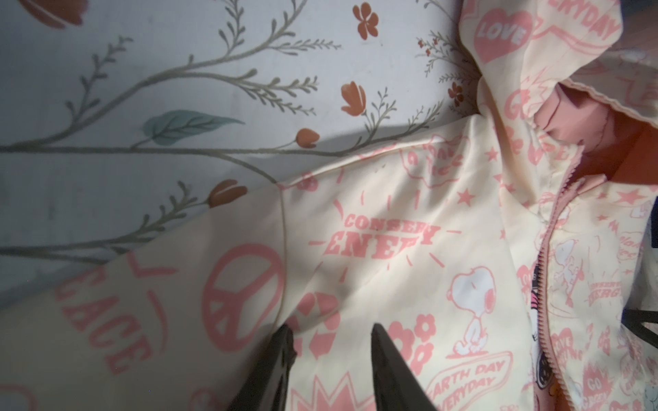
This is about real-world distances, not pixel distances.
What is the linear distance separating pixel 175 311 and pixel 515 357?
20.1 centimetres

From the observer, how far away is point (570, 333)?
204 mm

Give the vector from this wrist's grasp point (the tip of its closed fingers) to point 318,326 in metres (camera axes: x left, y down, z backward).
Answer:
(0.005, -0.002, -0.002)

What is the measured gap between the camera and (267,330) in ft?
0.290

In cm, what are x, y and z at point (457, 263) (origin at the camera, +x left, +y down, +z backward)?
(-7.1, 3.1, -12.8)

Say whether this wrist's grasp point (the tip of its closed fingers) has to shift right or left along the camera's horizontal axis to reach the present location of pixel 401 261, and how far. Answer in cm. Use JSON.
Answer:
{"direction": "right", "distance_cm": 3.6}

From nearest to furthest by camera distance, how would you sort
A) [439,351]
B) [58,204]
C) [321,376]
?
[58,204], [321,376], [439,351]

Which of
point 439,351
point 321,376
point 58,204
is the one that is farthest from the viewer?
point 439,351

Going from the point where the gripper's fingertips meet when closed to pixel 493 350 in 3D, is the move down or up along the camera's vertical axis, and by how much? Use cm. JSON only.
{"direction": "down", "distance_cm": 3.3}

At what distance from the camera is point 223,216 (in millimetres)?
87

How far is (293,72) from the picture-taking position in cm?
10.1

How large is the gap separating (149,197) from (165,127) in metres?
0.023

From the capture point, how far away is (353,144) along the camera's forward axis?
11.5 cm

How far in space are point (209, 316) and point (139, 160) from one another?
0.056m

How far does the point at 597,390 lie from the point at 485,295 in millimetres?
246

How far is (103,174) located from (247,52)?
65 mm

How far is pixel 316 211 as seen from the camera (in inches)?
3.73

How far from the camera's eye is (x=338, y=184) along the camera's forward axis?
3.83 inches

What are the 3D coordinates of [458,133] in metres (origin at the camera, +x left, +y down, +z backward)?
(-0.074, -0.038, -0.132)

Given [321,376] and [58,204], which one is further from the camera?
[321,376]

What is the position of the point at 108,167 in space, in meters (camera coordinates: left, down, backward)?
(0.070, -0.011, -0.074)

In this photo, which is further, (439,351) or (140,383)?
(439,351)

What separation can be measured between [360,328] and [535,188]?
0.428ft

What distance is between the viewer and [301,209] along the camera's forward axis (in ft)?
0.307

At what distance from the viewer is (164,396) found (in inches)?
3.00

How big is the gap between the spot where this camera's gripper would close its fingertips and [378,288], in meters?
0.030
